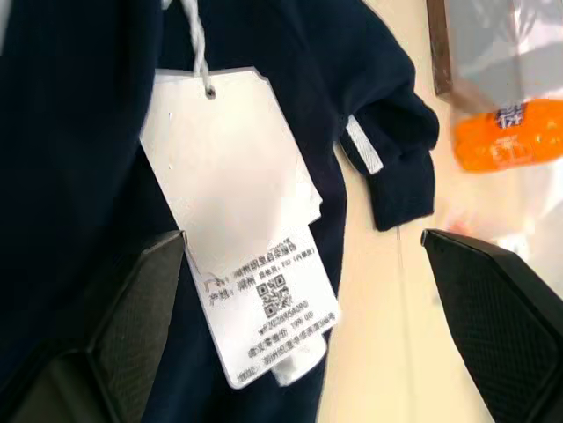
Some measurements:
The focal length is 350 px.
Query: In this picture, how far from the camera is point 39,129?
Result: Measured from the camera, point 39,129 is 9 cm away.
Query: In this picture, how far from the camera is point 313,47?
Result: Measured from the camera, point 313,47 is 18 cm away.
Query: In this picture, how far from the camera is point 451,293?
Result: Measured from the camera, point 451,293 is 9 cm away.
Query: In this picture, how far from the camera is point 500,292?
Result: Measured from the camera, point 500,292 is 7 cm away.
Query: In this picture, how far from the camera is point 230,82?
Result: Measured from the camera, point 230,82 is 14 cm away.
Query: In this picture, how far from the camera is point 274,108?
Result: Measured from the camera, point 274,108 is 16 cm away.
